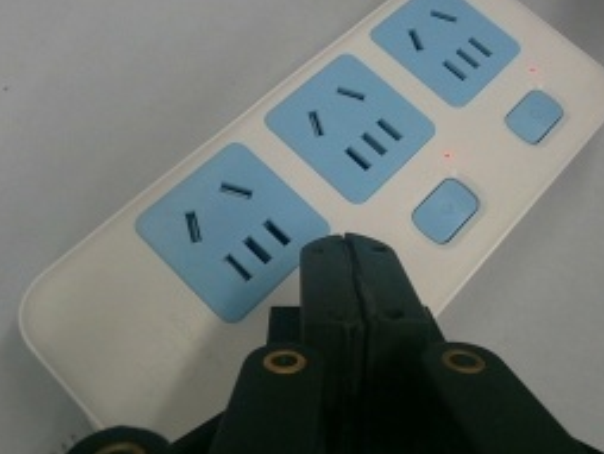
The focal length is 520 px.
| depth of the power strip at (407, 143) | 5.3 inches |
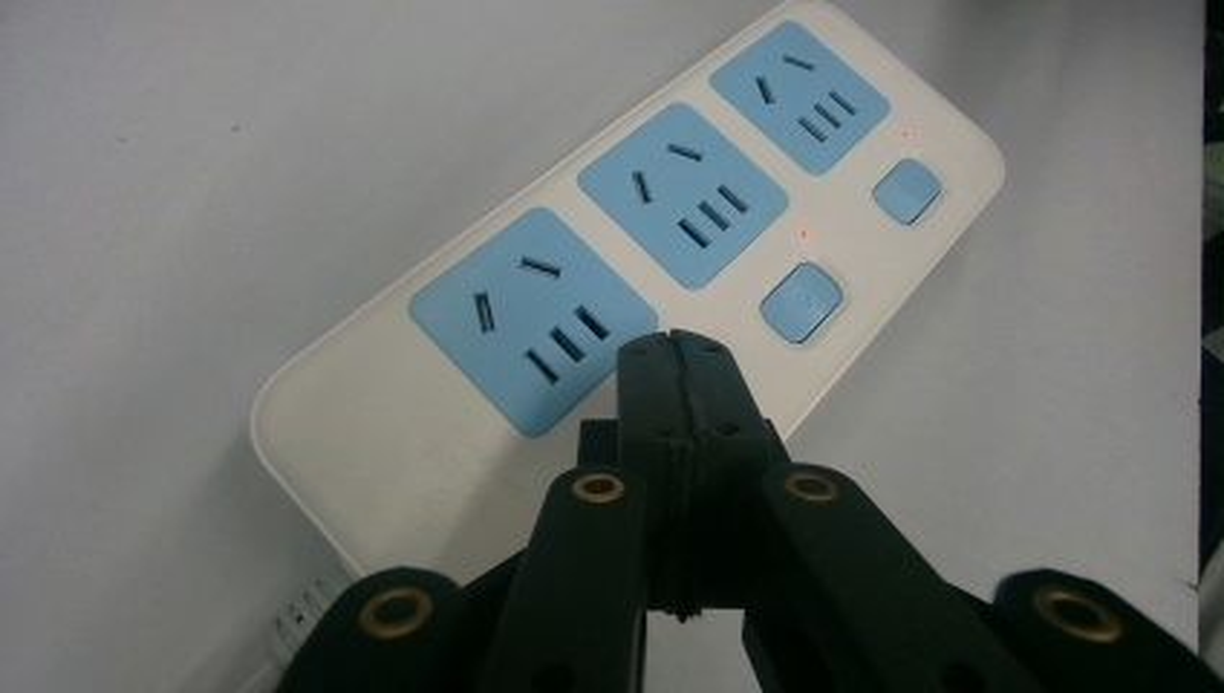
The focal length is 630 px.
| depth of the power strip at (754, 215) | 5.1 inches |
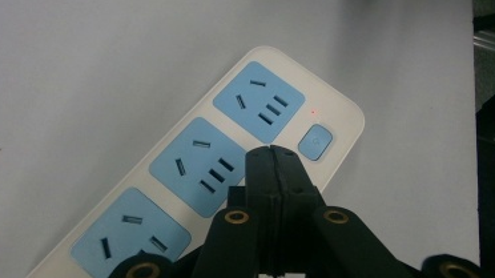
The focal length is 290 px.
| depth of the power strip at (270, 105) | 5.4 inches |
